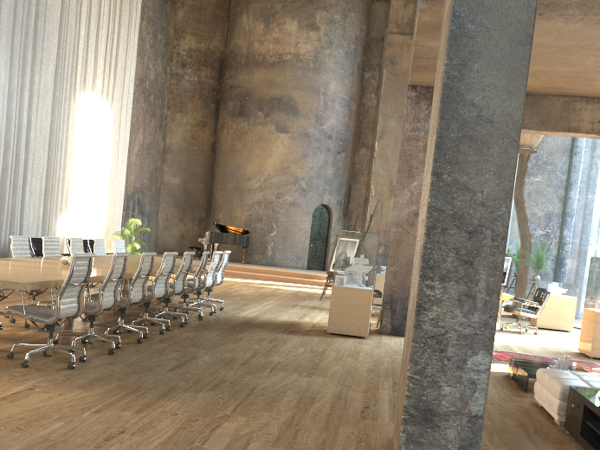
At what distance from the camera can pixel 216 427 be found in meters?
5.08

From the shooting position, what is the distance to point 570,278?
145 ft

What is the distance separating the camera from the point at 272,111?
25820mm

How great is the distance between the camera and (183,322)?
33.2 feet

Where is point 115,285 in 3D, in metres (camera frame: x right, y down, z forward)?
(-1.92, 0.62, 7.83)

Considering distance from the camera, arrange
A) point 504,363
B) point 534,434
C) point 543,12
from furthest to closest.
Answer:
point 504,363
point 543,12
point 534,434

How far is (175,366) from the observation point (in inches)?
284

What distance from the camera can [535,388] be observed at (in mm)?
7304

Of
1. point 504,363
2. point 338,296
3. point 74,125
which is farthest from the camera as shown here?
point 74,125

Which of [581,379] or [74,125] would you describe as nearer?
[581,379]

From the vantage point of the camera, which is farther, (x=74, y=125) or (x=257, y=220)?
(x=257, y=220)

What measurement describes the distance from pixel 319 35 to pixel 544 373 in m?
20.4

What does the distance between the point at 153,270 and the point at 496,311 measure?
6106mm

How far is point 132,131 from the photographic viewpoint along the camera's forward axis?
76.1 feet

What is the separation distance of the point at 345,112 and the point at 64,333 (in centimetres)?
2000

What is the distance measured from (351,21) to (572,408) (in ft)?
72.3

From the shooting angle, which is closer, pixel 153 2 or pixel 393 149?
pixel 393 149

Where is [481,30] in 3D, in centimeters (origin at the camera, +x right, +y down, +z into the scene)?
(97, -104, 425)

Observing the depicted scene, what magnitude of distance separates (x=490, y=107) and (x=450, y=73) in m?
0.28

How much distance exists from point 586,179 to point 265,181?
2482 cm

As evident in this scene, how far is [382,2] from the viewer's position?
27487 millimetres

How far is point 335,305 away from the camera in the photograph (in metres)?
11.1

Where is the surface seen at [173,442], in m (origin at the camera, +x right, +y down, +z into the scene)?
(-0.79, 1.35, 4.61)
